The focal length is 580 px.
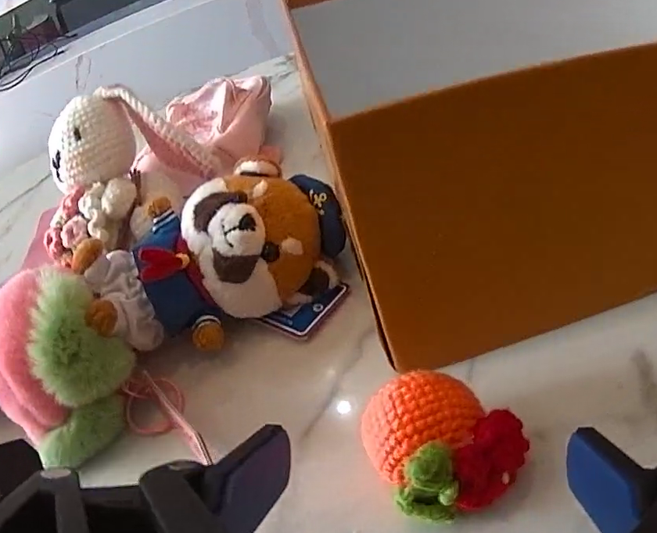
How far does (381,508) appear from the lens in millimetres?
200

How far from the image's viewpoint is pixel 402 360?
0.235 m

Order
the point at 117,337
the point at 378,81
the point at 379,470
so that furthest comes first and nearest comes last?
the point at 378,81 > the point at 117,337 > the point at 379,470

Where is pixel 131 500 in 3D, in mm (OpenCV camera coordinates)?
(-34, 38, 88)

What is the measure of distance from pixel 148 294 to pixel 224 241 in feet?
0.148

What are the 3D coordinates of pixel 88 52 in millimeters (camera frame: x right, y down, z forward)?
(-667, -575, 1426)

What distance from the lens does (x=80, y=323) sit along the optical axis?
235 millimetres

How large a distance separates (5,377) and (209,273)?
10.7cm

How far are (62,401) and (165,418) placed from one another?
51 mm

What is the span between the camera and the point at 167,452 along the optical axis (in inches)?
9.66

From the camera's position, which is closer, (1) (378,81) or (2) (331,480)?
(2) (331,480)

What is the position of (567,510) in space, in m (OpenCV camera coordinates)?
(0.080, 0.085, 0.178)

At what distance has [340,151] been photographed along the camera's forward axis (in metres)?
0.172

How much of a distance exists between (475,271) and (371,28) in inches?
8.44

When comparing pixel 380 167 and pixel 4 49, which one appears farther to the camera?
pixel 4 49

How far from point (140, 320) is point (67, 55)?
1524 millimetres

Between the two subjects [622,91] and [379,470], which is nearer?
[622,91]

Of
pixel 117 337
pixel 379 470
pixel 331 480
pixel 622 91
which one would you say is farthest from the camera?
pixel 117 337

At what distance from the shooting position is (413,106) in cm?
16.7

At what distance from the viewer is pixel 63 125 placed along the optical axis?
11.86 inches

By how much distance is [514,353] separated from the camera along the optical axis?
0.770ft

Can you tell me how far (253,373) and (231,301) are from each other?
34 millimetres

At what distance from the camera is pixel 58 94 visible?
146.9 cm
